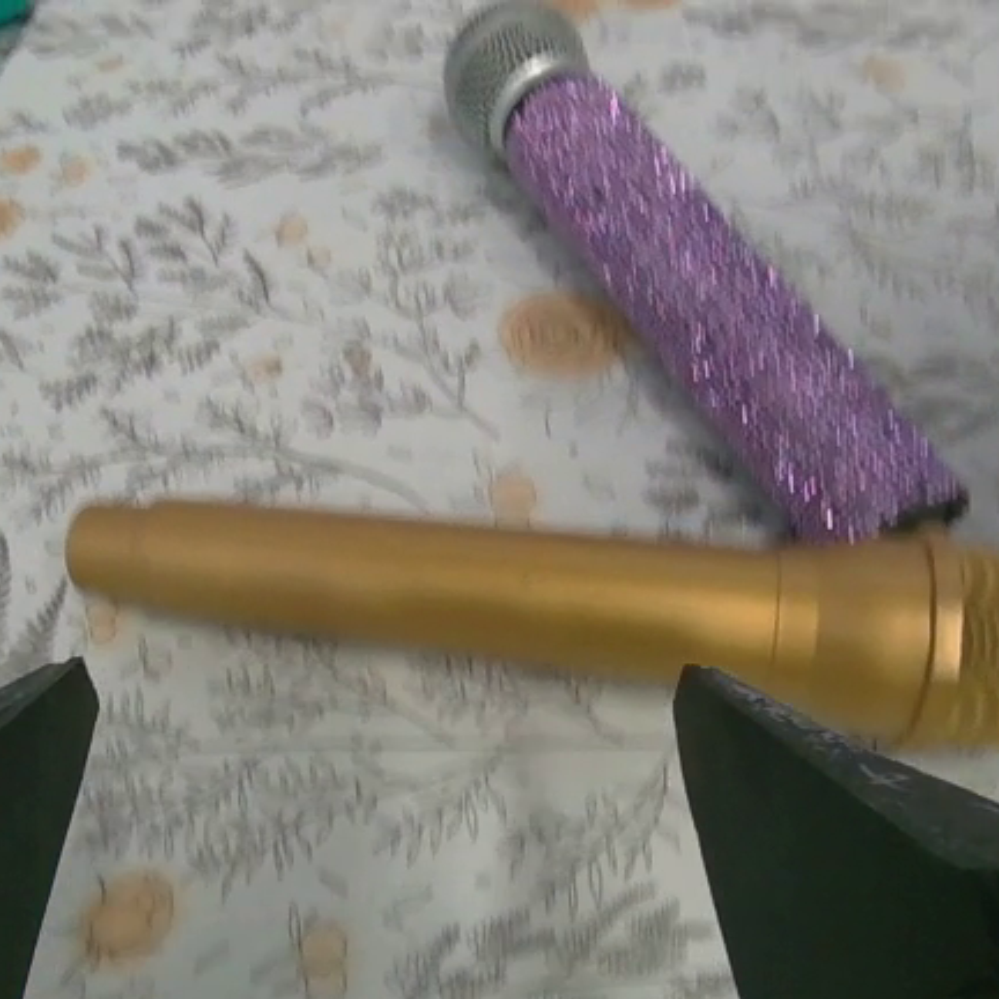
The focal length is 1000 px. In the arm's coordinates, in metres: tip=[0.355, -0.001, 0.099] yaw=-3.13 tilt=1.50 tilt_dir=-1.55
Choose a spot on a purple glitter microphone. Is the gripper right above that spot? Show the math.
Purple glitter microphone: at (838, 456)
Spot straight below the gripper: (413, 883)
Gap right in the picture ≈ 0.106 m
Gap up in the picture ≈ 0.088 m
Picture right, in the arm's axes = (cos(yaw), sin(yaw)) = (cos(-3.13), sin(-3.13)) = (-1.000, -0.012)
Picture up, in the arm's axes = (-sin(yaw), cos(yaw)) = (0.012, -1.000)
Move = gap right × picture right + gap up × picture up = 0.106 × (-1.000, -0.012) + 0.088 × (0.012, -1.000) = (-0.105, -0.089) m
Target = tip + move = (0.355, -0.001) + (-0.105, -0.089) = (0.250, -0.090) m
Length of the move = √((-0.105)² + (-0.089)²) = 0.138 m
Lined up (within 0.02 m)? 0.138 ≥ 0.02, so no
